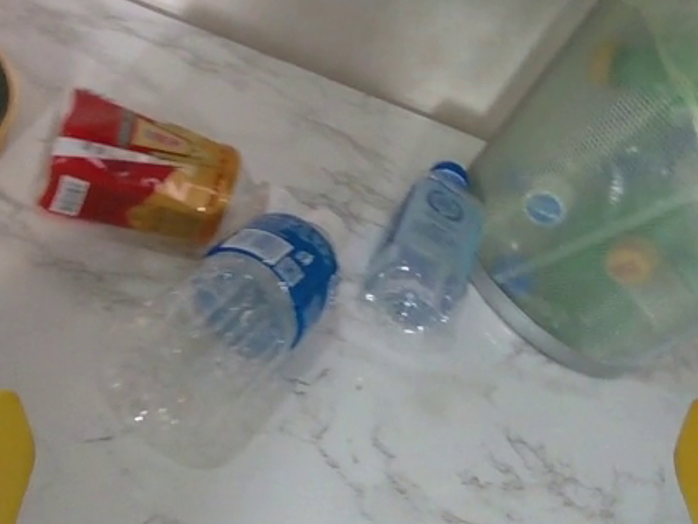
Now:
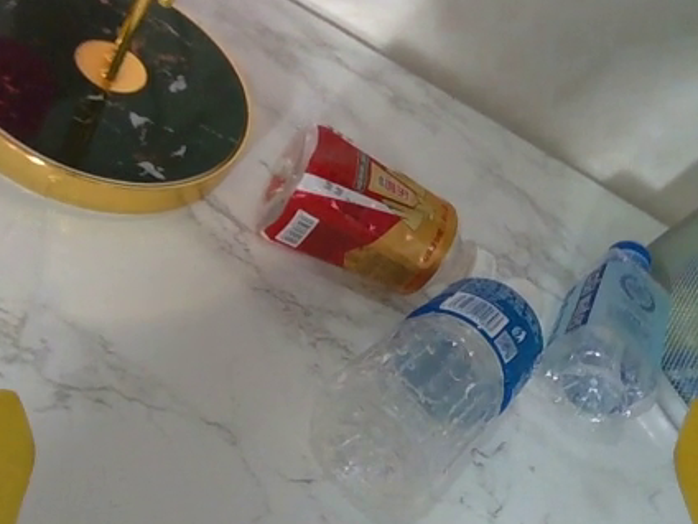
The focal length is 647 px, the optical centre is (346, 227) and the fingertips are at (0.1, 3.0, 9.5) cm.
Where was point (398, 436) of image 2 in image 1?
[192, 379]
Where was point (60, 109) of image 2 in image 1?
out of view
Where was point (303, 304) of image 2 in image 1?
[96, 271]
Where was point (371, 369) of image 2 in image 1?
[159, 320]
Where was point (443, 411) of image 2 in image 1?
[234, 345]
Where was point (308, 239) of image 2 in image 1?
[86, 205]
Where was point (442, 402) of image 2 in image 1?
[231, 338]
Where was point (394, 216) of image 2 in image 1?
[167, 167]
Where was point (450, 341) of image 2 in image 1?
[229, 276]
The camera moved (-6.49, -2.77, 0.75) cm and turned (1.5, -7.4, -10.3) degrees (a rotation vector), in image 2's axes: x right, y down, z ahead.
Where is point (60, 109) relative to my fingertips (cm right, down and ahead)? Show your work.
Match in image 1: out of view, so can't triangulate
Depth ~ 29.1 cm
Right of the camera ~ -13.0 cm
Down from the camera ~ -5.4 cm
Offset = (right, down, depth) - fingertips = (-13.0, -5.4, 29.1) - (0.1, 3.0, 9.5) = (-13.1, -8.4, 19.6) cm
If I closed now, would that point be between the fingertips? no
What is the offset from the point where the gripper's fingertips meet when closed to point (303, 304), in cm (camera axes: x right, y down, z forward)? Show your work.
Match in image 1: (96, 271)
Lens distortion: small
Without the rotation = (96, 271) rotated by (-1.5, 7.4, 10.3) degrees = (182, 249)
Parallax in x = 182 - 303 = -121 px
Pixels from centre = 182 - 346 = -164 px
Depth = (focal length * move right - pixels from centre * move ahead) / parallax = (647 * (-6.49) - (-164) * 0.75) / (-121) = (-4199.03 - (-123)) / (-121) = -4076.03 / (-121) = 33.7 cm
Right of the camera = (x - centre x) * depth / focal length = (303 - 346) * 33.7 / 647 = -2.2 cm
Down from the camera = (y - centre y) * depth / focal length = (304 - 227) * 33.7 / 647 = 4.0 cm
Offset = (right, down, depth) - fingertips = (-2.2, 4.0, 33.7) - (0.1, 3.0, 9.5) = (-2.3, 1.0, 24.2) cm
If I closed now, would that point be between the fingertips? no
